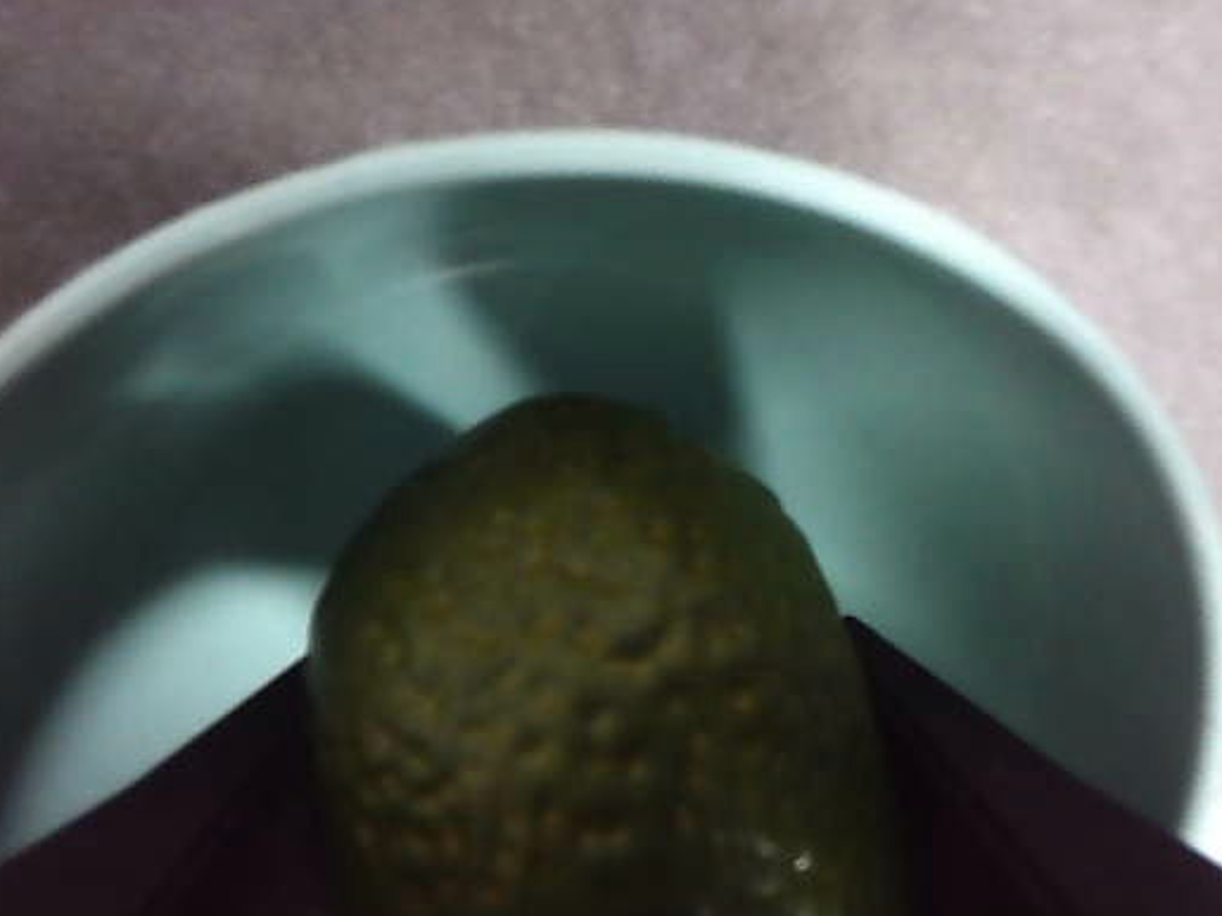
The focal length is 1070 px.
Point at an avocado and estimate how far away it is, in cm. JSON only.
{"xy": [594, 729], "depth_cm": 8.1}
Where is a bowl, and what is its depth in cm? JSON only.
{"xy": [86, 556], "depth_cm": 12.8}
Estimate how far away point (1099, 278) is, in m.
0.145
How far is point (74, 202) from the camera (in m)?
0.128
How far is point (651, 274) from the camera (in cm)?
13.2
